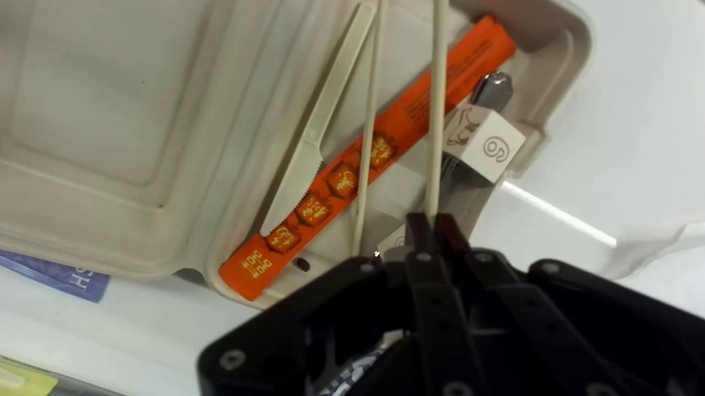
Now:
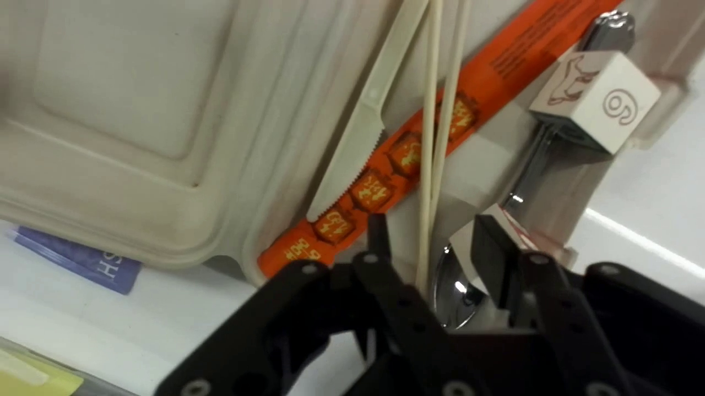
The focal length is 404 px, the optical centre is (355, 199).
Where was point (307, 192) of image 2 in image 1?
[259, 211]
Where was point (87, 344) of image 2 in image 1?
[60, 348]
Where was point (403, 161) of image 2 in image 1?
[338, 186]
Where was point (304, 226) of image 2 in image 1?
[257, 240]
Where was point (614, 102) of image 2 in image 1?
[492, 146]
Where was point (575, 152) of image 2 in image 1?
[471, 177]
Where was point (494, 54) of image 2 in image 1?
[407, 103]
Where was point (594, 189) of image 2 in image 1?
[482, 208]
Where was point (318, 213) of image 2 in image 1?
[270, 228]
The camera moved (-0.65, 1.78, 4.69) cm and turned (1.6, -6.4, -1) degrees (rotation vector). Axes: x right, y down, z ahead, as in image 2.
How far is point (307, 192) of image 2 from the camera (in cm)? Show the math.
Match in image 1: (259, 211)
Lens distortion: small
With the camera's turn undone = (259, 211) rotated by (-1.6, 6.4, 1) degrees = (305, 221)
Shift in y = 221 - 192 = 29 px
Pixels from centre = 221 - 199 = 22 px
Depth = (focal length × move down - pixels from centre × move ahead) / shift = (404 × 1.78 - 22 × 4.69) / 29 = (719.12 - 103.18) / 29 = 615.94 / 29 = 21.2 cm
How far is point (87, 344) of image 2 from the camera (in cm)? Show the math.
Match in image 1: (60, 348)
Lens distortion: small
With the camera's turn undone = (60, 348) rotated by (-1.6, 6.4, 1) degrees = (119, 345)
Shift in x = 119 - 87 = 32 px
Pixels from centre = 119 - 355 = -236 px
Depth = (focal length × move right - pixels from centre × move ahead) / shift = (404 × (-0.65) - (-236) × 4.69) / 32 = (-262.6 - (-1106.84)) / 32 = 844.24 / 32 = 26.4 cm
